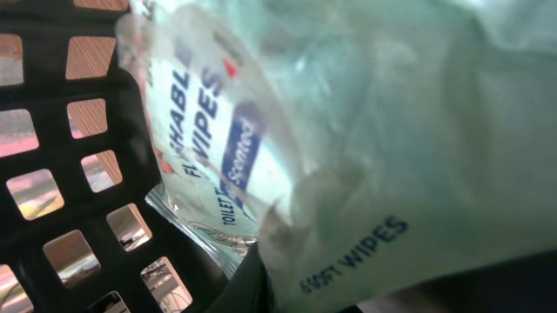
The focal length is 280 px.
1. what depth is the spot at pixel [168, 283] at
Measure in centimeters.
About 12.6 cm.
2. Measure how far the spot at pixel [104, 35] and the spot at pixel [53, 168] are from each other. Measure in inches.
About 2.3 in.
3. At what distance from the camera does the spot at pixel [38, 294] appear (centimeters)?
About 10.2 cm.
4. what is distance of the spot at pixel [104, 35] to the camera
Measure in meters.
About 0.083 m.
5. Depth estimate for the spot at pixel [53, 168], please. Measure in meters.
About 0.107 m.
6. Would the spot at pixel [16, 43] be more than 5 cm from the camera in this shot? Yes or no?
Yes.
